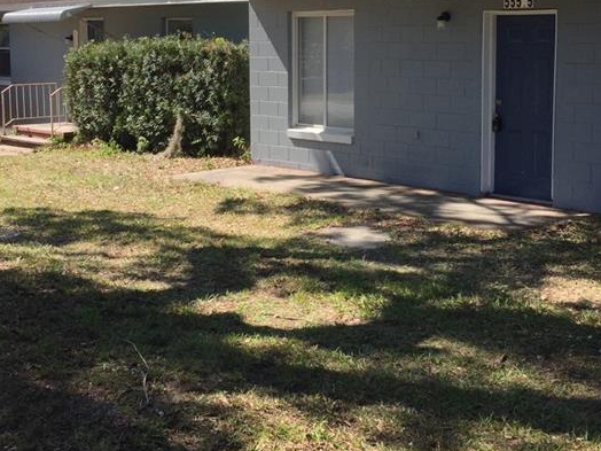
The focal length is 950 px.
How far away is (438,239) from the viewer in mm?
9321

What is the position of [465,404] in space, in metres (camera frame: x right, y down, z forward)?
(0.88, 0.96, 5.13)

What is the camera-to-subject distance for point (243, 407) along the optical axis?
509 cm

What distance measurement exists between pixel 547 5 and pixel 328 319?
17.7 ft

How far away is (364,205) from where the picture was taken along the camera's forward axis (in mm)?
11050

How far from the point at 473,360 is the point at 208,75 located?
33.1 feet

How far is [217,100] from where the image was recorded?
1503 centimetres

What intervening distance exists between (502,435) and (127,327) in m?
2.75

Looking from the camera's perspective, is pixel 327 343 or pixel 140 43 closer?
pixel 327 343

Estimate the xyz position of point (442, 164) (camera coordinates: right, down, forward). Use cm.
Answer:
(177, -76, 1176)

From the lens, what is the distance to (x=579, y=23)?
1008 cm

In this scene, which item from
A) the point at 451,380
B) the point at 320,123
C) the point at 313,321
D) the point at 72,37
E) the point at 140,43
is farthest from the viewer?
the point at 72,37

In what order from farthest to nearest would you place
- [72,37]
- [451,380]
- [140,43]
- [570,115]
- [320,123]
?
[72,37] > [140,43] > [320,123] > [570,115] > [451,380]

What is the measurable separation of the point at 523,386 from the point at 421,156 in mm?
6798

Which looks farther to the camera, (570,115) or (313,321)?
(570,115)

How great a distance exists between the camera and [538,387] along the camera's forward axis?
213 inches

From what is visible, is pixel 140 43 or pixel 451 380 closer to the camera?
pixel 451 380

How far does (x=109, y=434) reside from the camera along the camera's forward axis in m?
4.76

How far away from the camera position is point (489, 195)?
11.4 meters

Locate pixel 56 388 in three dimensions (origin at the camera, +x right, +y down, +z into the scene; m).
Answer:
(-1.34, 0.89, 5.30)

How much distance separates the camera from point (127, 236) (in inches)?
372

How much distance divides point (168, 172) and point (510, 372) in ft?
29.7

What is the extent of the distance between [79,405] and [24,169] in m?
10.3
